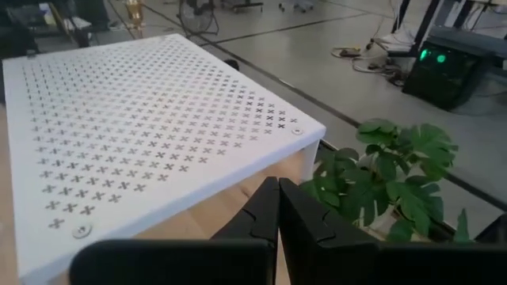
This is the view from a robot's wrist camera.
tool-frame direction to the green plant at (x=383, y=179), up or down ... down
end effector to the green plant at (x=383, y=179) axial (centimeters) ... 14.0
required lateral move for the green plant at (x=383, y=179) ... right
